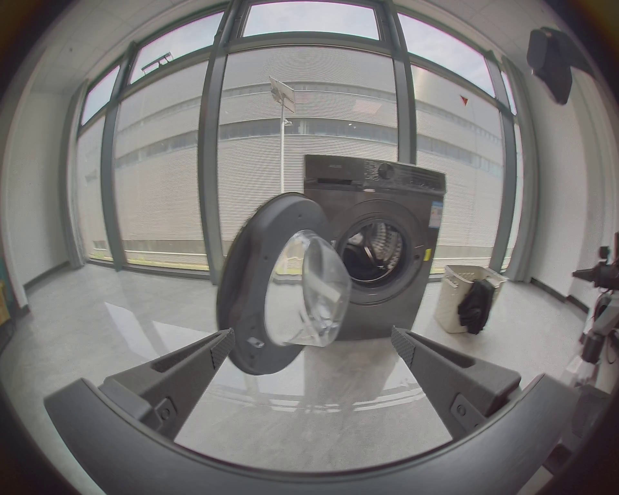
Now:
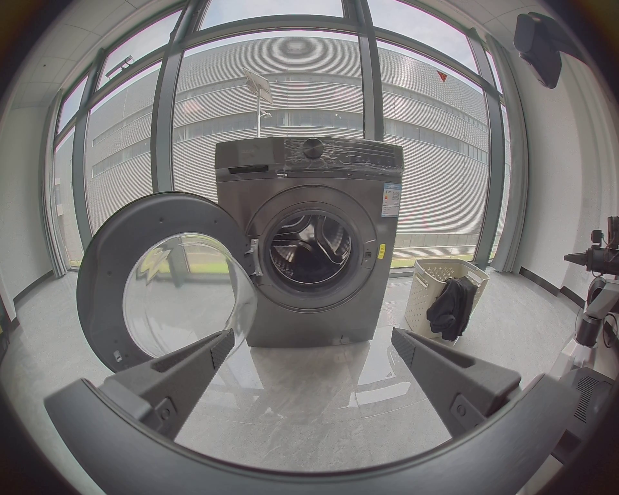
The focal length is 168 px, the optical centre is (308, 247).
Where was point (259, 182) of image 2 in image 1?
[343, 193]
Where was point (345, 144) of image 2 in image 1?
[407, 169]
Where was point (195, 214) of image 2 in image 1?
[314, 214]
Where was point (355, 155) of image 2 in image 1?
[414, 179]
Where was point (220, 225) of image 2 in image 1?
[322, 226]
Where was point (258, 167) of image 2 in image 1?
[343, 180]
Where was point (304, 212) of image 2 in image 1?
[374, 220]
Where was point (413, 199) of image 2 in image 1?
hidden
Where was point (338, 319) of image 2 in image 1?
[387, 312]
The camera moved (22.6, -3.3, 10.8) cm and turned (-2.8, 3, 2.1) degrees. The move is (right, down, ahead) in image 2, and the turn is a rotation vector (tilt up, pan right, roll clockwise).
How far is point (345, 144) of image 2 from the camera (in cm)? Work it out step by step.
Match in image 1: (407, 169)
Lens distortion: too large to triangulate
Estimated depth: about 43.9 cm
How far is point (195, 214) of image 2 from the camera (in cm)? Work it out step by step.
Match in image 1: (314, 214)
Lens distortion: too large to triangulate
Estimated depth: about 30.9 cm
